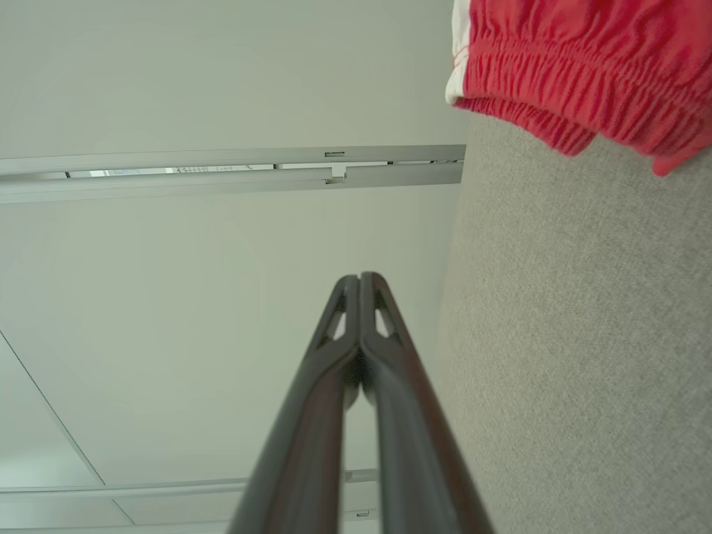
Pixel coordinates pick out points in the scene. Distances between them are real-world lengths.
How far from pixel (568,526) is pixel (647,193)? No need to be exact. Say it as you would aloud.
One hundred eighty-eight millimetres

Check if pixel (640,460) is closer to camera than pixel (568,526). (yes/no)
Yes

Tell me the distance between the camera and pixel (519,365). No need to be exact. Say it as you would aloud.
Two hundred eighty-two millimetres

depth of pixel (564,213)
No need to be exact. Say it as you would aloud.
Two hundred twenty millimetres

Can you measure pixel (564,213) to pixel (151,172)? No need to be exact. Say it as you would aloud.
Six hundred twenty-nine millimetres

